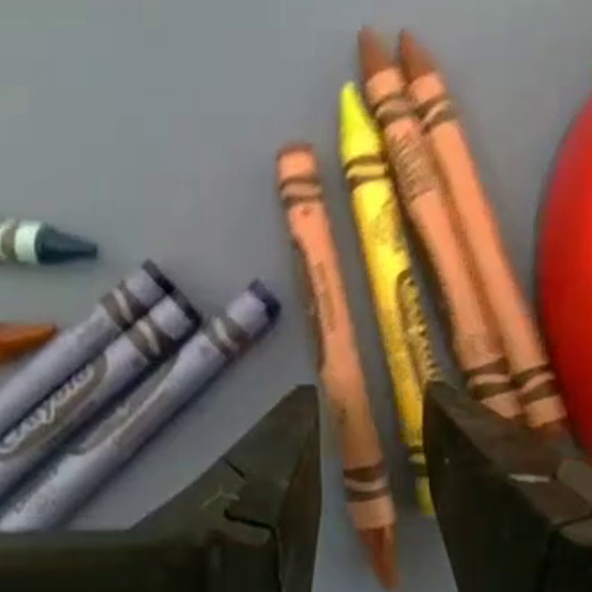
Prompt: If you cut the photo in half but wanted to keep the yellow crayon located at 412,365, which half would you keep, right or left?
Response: Right.

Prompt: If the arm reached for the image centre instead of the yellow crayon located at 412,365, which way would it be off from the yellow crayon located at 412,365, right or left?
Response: Left.

